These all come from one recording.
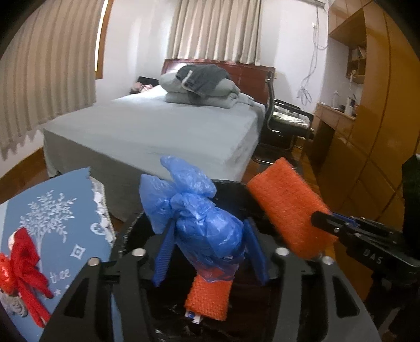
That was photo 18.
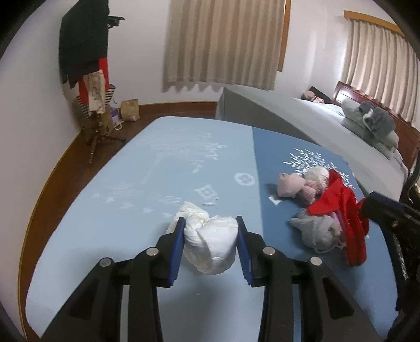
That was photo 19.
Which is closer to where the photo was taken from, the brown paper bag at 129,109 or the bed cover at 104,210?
The bed cover is nearer the lens.

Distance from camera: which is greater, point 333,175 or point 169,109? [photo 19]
My answer is point 169,109.

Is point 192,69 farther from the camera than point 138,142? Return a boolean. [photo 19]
True

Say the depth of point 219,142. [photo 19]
About 13.5 in.

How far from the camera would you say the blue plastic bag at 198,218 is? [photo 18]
The depth is 4.0 in.

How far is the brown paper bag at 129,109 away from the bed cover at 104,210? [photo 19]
The distance is about 72.1 in.

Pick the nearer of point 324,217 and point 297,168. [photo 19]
It looks like point 324,217 is nearer.

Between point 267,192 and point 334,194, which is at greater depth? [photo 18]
Probably point 334,194.

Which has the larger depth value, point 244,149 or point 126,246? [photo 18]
Point 244,149 is the more distant one.

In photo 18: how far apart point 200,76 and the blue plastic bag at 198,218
~53.3 in

